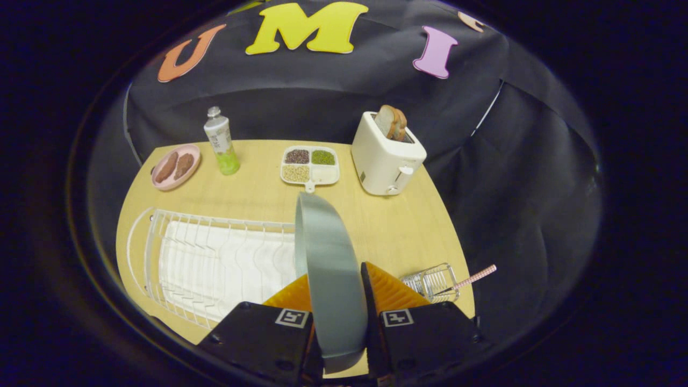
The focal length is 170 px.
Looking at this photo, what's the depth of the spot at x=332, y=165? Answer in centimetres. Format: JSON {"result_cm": 51.1}
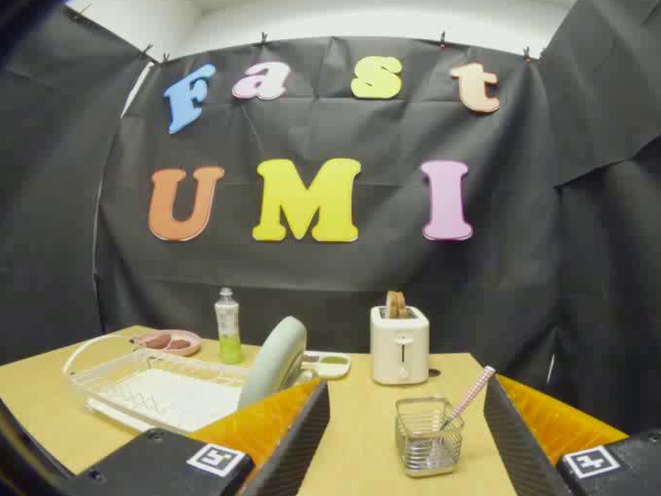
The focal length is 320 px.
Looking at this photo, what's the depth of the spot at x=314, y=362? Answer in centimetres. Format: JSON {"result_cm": 75.7}
